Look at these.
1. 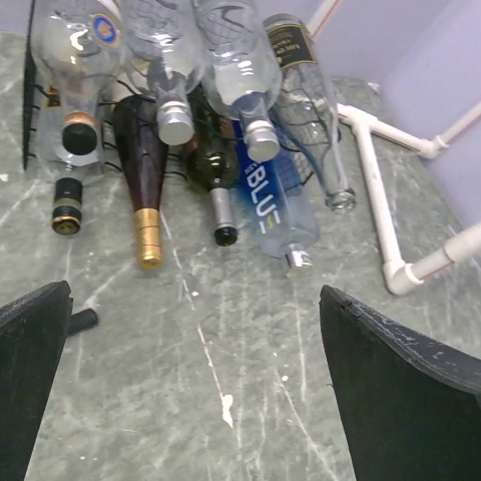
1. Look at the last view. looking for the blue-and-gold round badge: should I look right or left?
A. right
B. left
B
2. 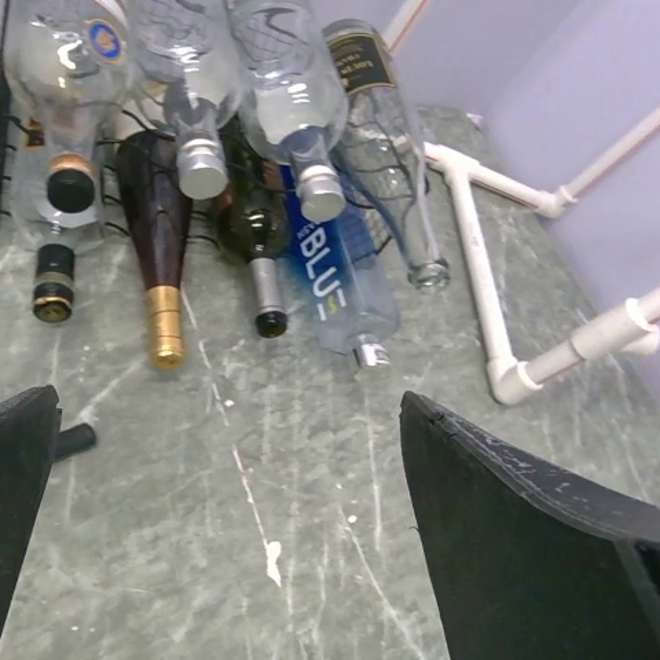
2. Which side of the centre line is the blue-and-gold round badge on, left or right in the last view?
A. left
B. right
A
